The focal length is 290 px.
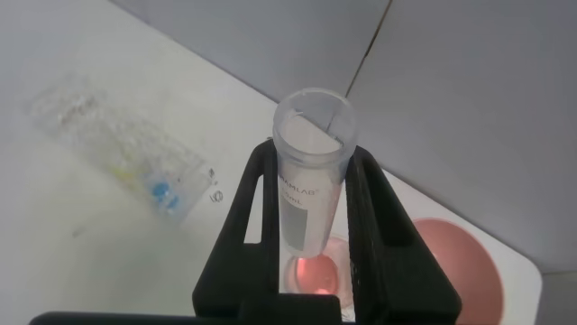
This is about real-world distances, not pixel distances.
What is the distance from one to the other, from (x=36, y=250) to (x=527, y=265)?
0.694 meters

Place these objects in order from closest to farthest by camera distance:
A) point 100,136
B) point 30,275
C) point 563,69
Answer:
1. point 563,69
2. point 30,275
3. point 100,136

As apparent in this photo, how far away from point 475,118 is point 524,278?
285mm

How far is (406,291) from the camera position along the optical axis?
0.223 ft

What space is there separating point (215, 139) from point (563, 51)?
1.358 ft

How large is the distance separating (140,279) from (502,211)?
494 millimetres

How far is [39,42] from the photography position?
51.8 cm

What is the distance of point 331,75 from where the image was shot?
395 mm

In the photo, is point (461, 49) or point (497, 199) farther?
point (497, 199)

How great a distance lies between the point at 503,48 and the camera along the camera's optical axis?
0.253 m

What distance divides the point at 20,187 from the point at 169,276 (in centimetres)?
25.2

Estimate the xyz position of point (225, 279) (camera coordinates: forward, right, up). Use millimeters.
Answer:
(73, -15, -28)

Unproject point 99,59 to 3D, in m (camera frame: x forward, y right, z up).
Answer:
(0.516, -0.332, 0.189)

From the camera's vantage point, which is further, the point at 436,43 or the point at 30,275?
the point at 30,275

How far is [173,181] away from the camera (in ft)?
1.399

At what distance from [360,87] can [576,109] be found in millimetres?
210

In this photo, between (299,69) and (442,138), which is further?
(299,69)

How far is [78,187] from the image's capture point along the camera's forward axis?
16.30 inches

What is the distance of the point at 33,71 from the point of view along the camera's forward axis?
1.610ft

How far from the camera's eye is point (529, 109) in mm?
279

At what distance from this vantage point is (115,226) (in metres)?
0.396

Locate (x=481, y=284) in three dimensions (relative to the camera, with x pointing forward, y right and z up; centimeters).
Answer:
(36.4, 24.6, -15.0)

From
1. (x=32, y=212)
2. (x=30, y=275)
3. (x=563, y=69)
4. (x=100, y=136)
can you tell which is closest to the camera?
(x=563, y=69)
